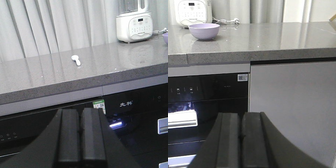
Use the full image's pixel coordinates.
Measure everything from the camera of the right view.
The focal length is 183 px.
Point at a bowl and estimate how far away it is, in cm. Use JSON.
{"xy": [203, 31], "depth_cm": 75.0}
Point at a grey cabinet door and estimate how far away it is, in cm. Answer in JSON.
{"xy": [300, 109], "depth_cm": 80.6}
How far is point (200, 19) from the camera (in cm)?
101.6
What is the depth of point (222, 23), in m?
1.199
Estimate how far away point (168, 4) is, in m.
1.148
